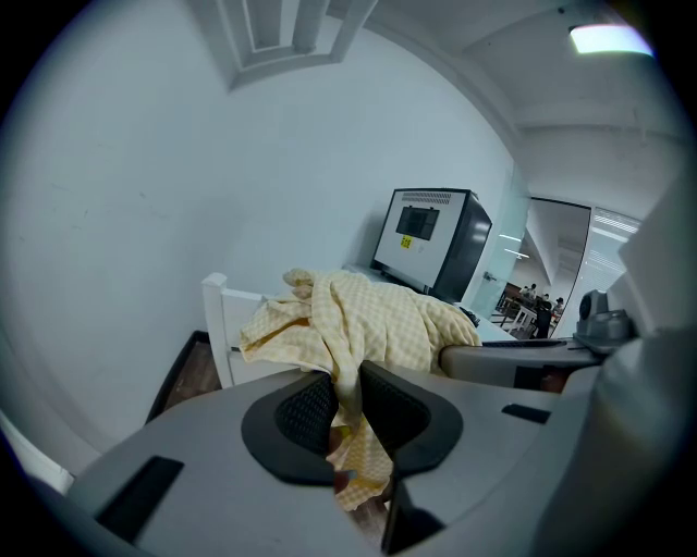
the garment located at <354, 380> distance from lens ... 9.1 cm.
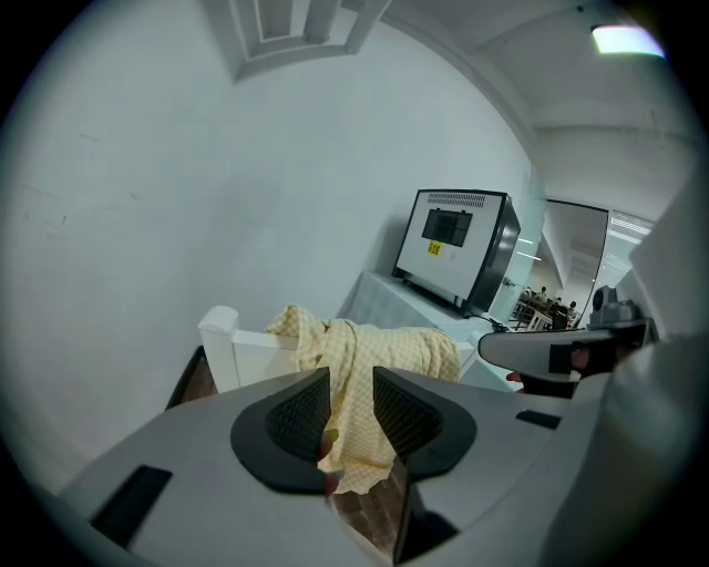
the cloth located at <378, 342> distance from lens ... 14.9 cm.
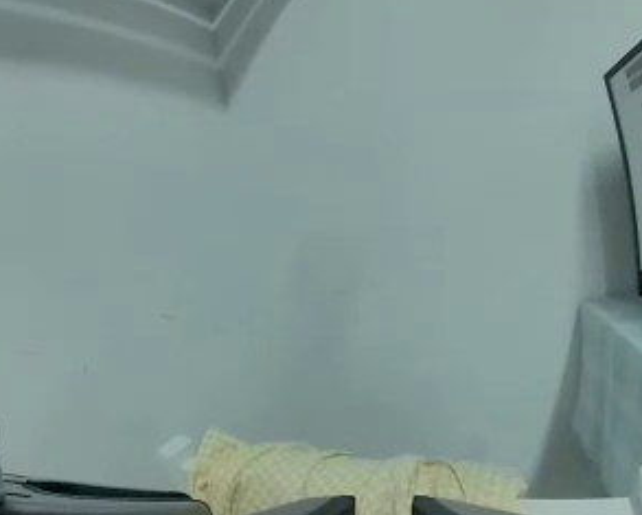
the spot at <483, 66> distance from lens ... 75.3 cm.
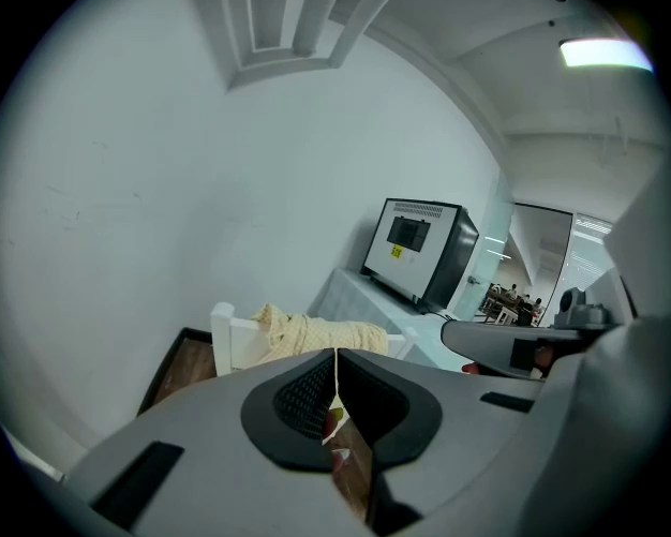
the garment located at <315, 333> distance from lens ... 21.3 cm.
